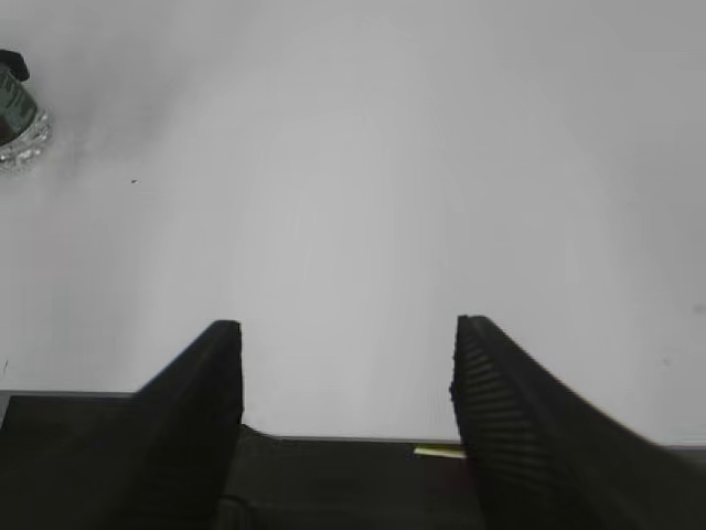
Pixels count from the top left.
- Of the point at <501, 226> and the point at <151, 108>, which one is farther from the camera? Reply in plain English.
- The point at <151, 108> lies farther out.
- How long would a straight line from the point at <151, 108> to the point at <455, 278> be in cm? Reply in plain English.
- Roughly 29.8 centimeters in a straight line.
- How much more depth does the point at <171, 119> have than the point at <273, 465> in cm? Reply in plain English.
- 13.2 centimeters behind.
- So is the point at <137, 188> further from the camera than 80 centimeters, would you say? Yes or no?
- no
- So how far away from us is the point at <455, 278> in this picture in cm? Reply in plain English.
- Around 38.1 centimeters.
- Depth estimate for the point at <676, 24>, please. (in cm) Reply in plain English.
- 49.4 centimeters from the camera.
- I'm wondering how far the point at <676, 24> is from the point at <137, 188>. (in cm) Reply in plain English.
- It's about 49.2 centimeters.
